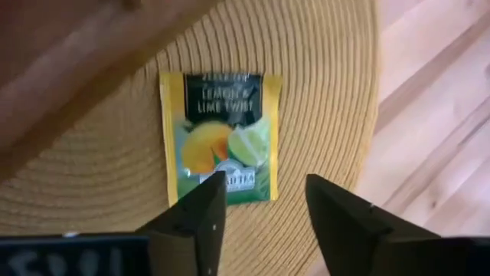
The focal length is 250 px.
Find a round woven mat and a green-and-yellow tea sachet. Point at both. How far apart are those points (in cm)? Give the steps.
Round woven mat: at (329, 69), depth ≈ 16.2 cm
Green-and-yellow tea sachet: at (222, 138), depth ≈ 13.9 cm
Offset in the image plane ≈ 8.1 cm
Depth offset = 16.2 - 13.9 = 2.3 cm
Total distance = sqrt(offset in the image plane^2 + depth offset^2) = sqrt(8.1^2 + 2.3^2) = 8.4 cm
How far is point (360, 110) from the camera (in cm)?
17.7
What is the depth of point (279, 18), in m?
0.144
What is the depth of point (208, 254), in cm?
7.5
